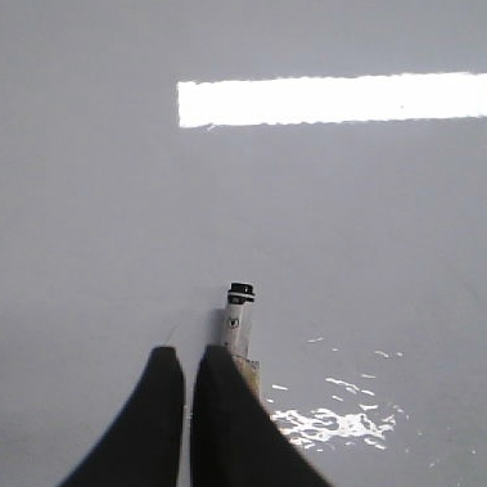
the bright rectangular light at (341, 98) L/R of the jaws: Right
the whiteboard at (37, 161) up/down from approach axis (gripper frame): Down 1.4 in
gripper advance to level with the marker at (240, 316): 8.2 in
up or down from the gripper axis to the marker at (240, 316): Down
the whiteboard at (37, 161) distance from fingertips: 11.6 in
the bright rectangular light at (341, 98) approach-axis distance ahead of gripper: 12.4 in
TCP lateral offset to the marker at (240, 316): Right 1.2 in
